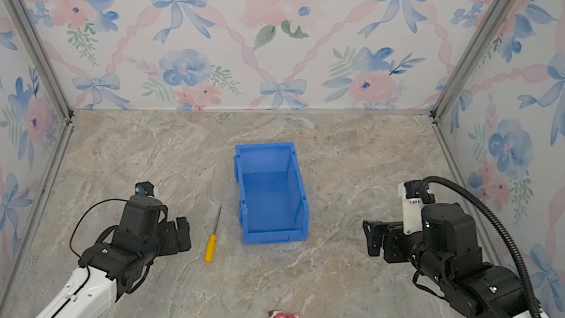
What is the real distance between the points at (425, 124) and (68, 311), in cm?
111.0
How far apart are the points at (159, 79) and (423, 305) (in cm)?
90.3
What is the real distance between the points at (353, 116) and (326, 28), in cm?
30.9
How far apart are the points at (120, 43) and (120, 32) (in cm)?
3.3
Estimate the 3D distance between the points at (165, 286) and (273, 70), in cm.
66.7
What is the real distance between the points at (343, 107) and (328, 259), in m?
0.53
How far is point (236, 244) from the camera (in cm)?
95.0
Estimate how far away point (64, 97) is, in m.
1.21
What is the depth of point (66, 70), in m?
1.14
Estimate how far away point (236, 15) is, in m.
1.02
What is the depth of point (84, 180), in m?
1.07
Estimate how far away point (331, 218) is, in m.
1.00
